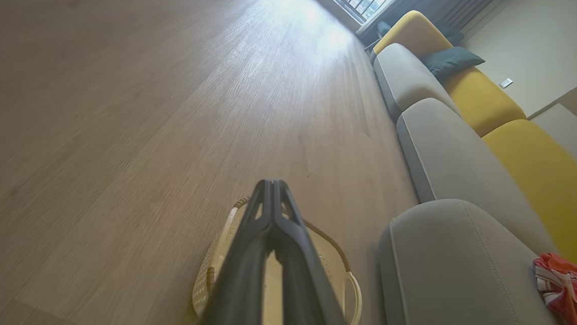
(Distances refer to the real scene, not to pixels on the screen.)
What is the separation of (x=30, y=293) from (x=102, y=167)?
0.248m

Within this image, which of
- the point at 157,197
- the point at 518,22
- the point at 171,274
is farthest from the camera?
the point at 518,22

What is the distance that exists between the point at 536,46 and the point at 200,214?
3206mm

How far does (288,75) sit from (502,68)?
2.413 metres

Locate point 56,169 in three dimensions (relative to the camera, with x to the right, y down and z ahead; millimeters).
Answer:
(-448, 13, 450)

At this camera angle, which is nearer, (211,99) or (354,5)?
(211,99)

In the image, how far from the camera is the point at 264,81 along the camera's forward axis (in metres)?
1.135

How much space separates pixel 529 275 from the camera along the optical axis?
55.2 cm

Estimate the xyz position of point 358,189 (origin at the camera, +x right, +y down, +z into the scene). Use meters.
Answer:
(0.294, 0.115, 1.064)

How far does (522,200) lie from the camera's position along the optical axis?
1.212 meters

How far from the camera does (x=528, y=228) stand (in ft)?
3.223

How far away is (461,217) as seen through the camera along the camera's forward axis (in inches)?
25.79

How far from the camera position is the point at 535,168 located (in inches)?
57.21

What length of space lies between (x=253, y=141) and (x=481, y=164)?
1.137 meters

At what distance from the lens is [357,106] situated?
1.680 metres

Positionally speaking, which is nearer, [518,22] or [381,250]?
[381,250]

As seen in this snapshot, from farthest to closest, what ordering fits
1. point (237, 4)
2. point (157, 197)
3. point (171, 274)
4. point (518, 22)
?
point (518, 22), point (237, 4), point (157, 197), point (171, 274)

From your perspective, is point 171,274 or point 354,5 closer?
point 171,274

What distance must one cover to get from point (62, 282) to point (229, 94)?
716 millimetres

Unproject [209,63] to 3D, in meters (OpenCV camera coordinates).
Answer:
(-0.314, -0.391, 0.957)

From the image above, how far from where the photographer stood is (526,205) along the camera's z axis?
1205 millimetres

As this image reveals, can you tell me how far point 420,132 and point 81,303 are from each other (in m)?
1.708

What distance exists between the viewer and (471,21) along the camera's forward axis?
3.108m
